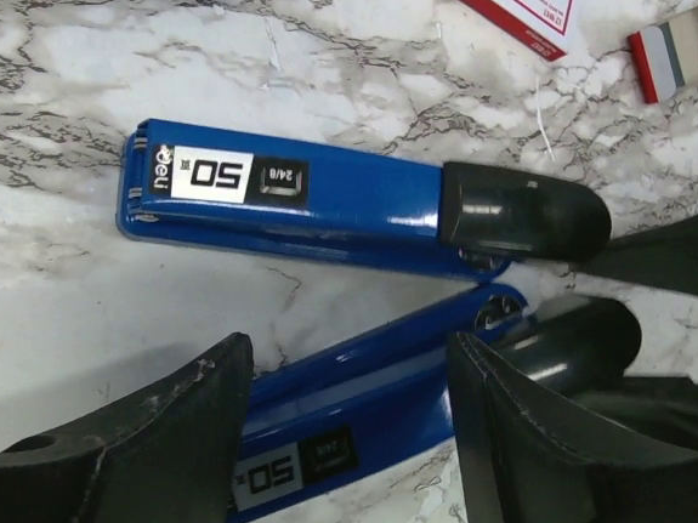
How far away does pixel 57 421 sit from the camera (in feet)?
0.496

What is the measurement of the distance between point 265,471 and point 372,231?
7.2cm

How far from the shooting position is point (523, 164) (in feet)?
0.770

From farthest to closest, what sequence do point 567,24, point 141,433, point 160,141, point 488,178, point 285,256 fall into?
point 567,24 > point 285,256 > point 488,178 > point 160,141 > point 141,433

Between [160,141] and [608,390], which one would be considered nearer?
[160,141]

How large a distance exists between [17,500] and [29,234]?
11.8cm

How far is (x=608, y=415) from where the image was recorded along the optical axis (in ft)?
0.537

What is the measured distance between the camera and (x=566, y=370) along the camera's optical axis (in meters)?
0.161

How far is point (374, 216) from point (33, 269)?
96mm

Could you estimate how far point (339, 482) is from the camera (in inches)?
5.77

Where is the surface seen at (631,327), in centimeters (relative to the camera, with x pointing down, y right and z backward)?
(2.2, 9.3, -16.7)

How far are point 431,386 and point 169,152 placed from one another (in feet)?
0.311

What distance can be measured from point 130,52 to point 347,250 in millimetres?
90

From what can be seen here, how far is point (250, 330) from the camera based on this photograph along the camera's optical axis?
0.580 ft

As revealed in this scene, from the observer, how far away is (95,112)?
15.8 centimetres

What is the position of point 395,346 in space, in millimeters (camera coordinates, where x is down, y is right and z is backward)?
(29, 16, -180)

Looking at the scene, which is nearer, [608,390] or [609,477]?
[609,477]

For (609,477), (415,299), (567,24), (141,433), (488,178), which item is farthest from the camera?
(567,24)

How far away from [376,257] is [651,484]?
0.482ft

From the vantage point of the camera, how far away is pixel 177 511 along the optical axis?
0.298ft

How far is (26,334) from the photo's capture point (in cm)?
14.9

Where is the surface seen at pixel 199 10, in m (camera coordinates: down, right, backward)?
(-0.080, -0.048, -0.173)

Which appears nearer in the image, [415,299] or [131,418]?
[131,418]
